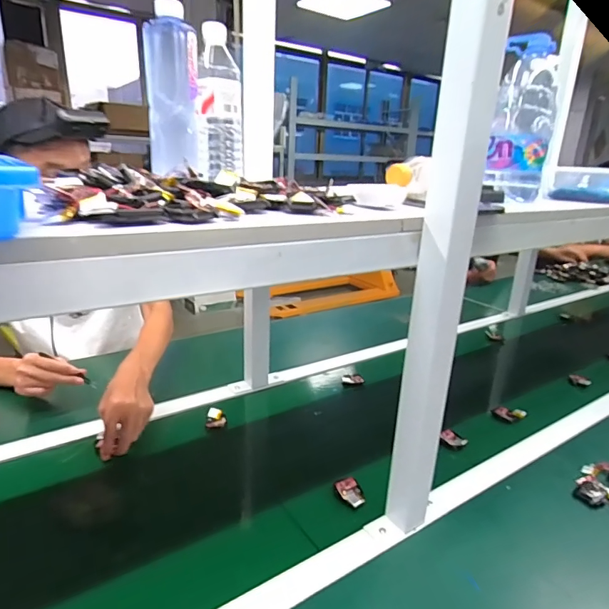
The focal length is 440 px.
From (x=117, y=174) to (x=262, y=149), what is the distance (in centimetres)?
41.8

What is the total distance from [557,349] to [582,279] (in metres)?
0.598

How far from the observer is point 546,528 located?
578 millimetres

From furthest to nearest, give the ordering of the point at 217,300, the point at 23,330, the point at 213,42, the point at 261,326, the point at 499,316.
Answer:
the point at 217,300
the point at 499,316
the point at 23,330
the point at 261,326
the point at 213,42

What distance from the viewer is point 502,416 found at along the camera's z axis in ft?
2.713

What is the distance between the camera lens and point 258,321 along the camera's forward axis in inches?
33.95

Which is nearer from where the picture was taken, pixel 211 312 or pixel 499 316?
pixel 499 316

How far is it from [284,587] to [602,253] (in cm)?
215.5

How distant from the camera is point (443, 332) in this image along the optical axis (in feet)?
1.598

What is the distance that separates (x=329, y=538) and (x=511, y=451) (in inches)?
15.25

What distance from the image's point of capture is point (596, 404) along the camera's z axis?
37.16 inches

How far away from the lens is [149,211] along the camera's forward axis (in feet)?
1.104

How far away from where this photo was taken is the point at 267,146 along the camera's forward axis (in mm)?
772

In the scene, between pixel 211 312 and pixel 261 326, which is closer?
pixel 261 326

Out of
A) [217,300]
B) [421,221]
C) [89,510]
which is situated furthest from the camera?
[217,300]

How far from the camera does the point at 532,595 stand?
503mm

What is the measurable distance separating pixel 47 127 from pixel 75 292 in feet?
2.148

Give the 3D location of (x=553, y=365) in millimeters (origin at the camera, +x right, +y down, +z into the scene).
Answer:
(689, 169, 1206)

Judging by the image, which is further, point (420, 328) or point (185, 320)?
point (185, 320)

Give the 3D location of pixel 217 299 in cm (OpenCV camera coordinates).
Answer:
(-55.3, -3.4, 277.5)

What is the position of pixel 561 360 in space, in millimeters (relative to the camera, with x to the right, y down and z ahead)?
(705, 153, 1193)

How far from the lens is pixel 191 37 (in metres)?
0.531

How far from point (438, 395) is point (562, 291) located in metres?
1.225
